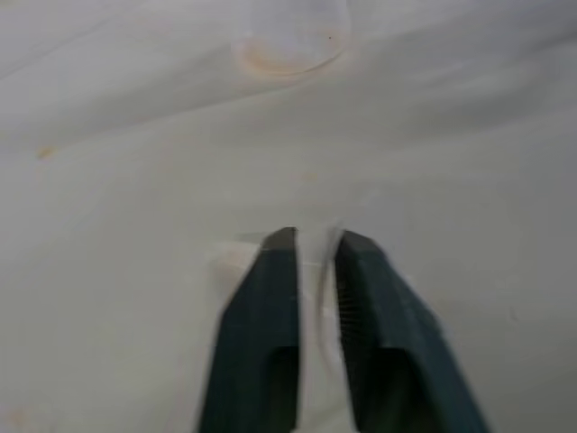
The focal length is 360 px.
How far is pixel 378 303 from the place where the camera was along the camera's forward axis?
0.07m

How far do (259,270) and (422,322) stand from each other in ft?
0.11

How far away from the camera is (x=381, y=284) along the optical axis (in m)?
0.07

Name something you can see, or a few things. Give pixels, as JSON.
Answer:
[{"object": "bottle", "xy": [291, 41]}, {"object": "pale table", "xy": [126, 162]}, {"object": "funnel", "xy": [321, 302]}]

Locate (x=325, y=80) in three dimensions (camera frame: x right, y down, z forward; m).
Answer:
(0.025, -0.094, 0.242)

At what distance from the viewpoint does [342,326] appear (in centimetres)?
7.9

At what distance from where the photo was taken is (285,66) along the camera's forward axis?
0.26m

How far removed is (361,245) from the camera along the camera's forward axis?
0.08m

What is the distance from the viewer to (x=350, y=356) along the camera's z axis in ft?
0.23

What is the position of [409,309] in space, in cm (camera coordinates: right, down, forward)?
(2.2, 1.7, 6.4)

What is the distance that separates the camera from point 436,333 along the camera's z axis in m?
0.06

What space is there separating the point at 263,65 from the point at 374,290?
0.765 feet

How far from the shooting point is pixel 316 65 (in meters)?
0.25
